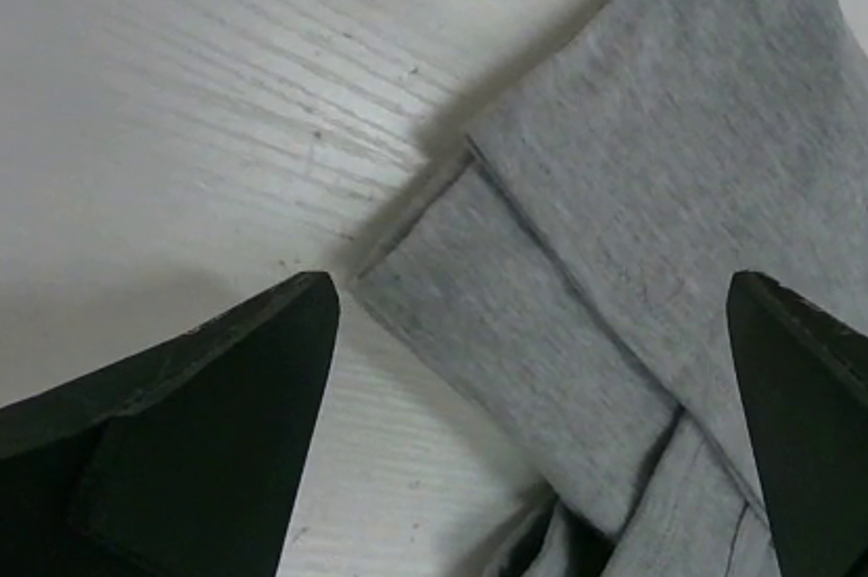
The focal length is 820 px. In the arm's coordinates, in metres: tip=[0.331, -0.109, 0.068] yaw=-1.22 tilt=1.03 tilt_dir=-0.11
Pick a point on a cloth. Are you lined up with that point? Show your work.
Cloth: pixel (716, 134)
Spot straight below the gripper: (426, 273)
Error right in the picture ≈ 0.088 m
Error up in the picture ≈ 0.034 m
Picture right, in the arm's axes = (cos(yaw), sin(yaw)) = (cos(-1.22), sin(-1.22)) = (0.344, -0.939)
Picture up, in the arm's axes = (-sin(yaw), cos(yaw)) = (0.939, 0.344)
Move = error right · picture right + error up · picture up = 0.088 · (0.344, -0.939) + 0.034 · (0.939, 0.344) = (0.062, -0.071) m
New position = tip + move = (0.331, -0.109) + (0.062, -0.071) = (0.393, -0.180) m
Distance to move = √(0.062² + (-0.071)²) = 0.094 m
Lined up (within 0.02 m)? 0.094 ≥ 0.02, so no
